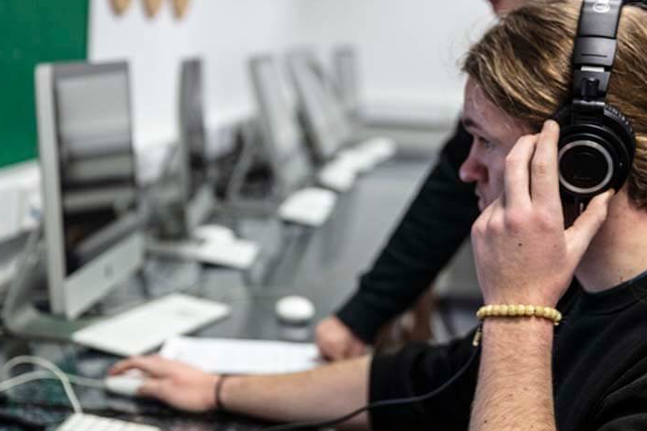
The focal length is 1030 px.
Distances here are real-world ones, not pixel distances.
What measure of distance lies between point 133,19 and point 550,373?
2.27m

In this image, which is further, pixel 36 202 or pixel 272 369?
pixel 36 202

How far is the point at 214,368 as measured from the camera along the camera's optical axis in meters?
1.69

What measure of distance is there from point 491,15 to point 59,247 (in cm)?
81

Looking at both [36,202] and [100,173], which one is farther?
[36,202]

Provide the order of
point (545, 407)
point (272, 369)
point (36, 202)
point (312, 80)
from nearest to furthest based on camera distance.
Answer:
1. point (545, 407)
2. point (272, 369)
3. point (36, 202)
4. point (312, 80)

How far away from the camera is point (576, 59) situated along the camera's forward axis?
41.1 inches

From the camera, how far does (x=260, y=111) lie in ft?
10.4

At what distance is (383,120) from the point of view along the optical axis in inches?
225

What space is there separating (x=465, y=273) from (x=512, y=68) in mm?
4134

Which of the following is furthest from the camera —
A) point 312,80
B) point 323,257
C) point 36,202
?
point 312,80

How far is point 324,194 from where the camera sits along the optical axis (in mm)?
3503

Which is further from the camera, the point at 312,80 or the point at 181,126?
the point at 312,80

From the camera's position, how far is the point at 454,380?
140 centimetres

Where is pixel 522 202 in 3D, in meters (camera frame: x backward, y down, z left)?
(-1.05, -0.01, -0.20)

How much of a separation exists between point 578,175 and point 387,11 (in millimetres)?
4816

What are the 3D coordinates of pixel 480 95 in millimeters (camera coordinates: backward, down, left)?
(-1130, -131, -172)

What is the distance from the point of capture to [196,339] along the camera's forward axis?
1.84 meters

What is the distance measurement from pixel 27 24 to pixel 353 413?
51.5 inches

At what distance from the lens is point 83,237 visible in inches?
70.0

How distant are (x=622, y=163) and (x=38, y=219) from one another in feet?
4.70

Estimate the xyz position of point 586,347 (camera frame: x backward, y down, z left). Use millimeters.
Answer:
(-1137, 145, -288)

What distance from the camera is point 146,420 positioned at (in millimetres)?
1478
